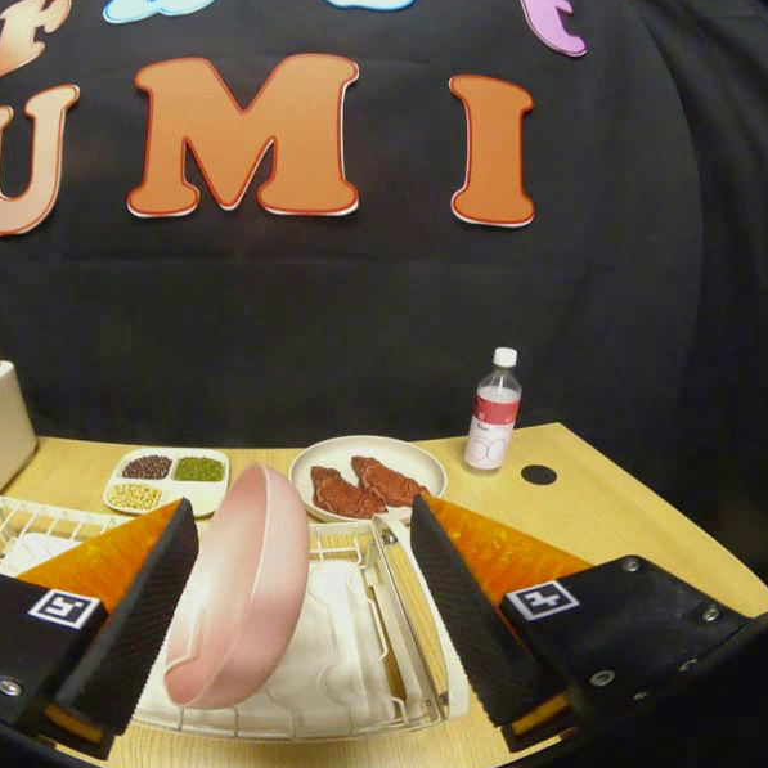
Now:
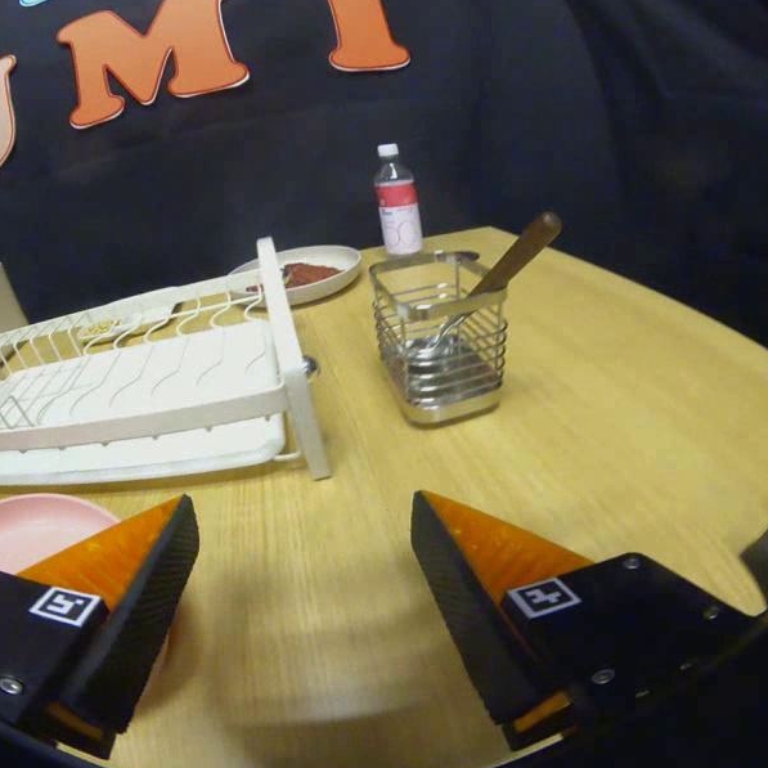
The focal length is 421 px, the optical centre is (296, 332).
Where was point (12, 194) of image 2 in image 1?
[39, 267]
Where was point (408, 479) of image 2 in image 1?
[475, 761]
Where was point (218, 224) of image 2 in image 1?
[276, 380]
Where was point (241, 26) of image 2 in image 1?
[361, 130]
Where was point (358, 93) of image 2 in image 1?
[470, 251]
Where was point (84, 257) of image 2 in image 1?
[107, 370]
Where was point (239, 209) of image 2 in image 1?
[306, 368]
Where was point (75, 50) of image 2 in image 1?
[153, 104]
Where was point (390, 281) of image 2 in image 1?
hidden
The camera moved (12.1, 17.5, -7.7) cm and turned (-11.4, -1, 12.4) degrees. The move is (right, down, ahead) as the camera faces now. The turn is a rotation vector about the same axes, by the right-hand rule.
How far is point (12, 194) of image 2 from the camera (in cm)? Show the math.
In image 1: (39, 267)
Lens distortion: too large to triangulate
Depth by eye ≈ 65.9 cm
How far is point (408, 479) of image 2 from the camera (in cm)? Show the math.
In image 1: (475, 761)
Lens distortion: too large to triangulate
Depth by eye ≈ 21.1 cm
